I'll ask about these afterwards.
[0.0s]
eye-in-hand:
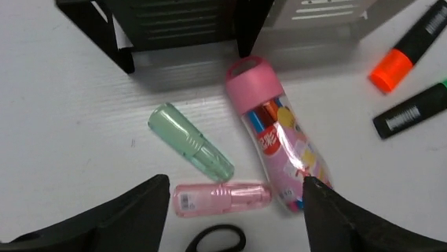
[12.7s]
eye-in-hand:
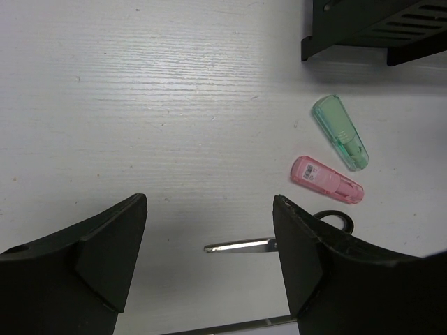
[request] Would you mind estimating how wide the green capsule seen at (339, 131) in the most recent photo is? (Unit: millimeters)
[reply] 26
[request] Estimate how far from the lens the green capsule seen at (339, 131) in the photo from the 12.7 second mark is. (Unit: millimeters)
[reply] 266
